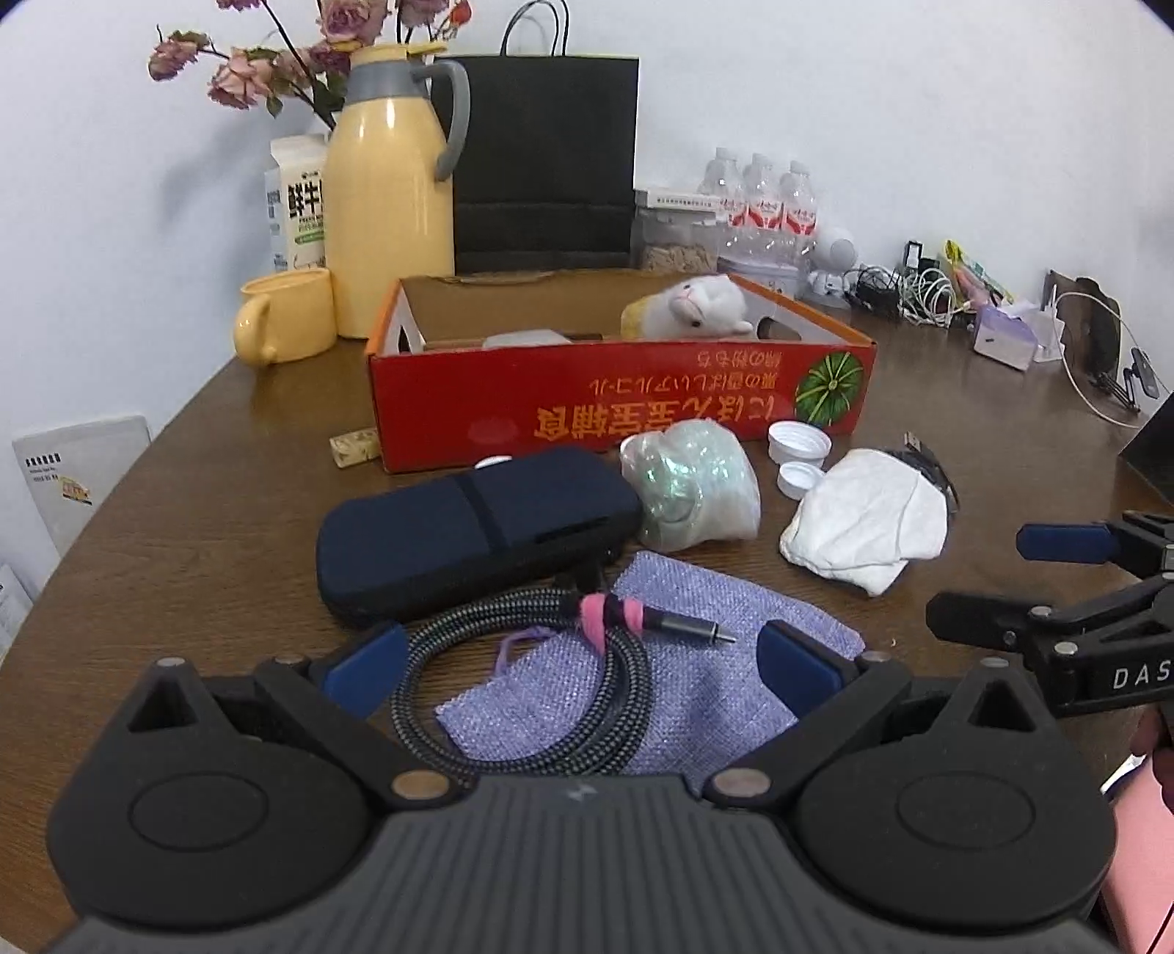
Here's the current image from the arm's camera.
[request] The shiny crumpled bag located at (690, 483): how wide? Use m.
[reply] 0.051
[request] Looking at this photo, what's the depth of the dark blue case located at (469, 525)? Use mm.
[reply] 214
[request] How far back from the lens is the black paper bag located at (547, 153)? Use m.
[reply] 0.576
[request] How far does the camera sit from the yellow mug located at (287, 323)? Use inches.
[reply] 17.7
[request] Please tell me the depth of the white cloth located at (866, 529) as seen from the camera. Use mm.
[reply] 243
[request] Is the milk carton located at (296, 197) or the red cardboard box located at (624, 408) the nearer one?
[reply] red cardboard box
